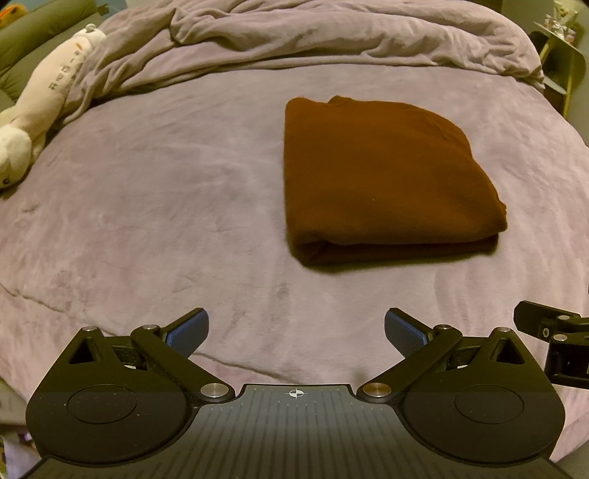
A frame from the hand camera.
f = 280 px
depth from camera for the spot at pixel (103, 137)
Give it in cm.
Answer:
I'd say 43.2 cm.
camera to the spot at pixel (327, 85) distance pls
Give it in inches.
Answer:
17.5 in from the camera.
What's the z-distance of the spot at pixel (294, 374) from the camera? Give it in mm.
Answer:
Estimated at 196 mm.
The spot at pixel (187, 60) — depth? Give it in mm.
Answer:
Around 507 mm.
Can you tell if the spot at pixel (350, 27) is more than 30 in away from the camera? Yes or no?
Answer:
no
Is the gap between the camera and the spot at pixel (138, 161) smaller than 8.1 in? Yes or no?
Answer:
no
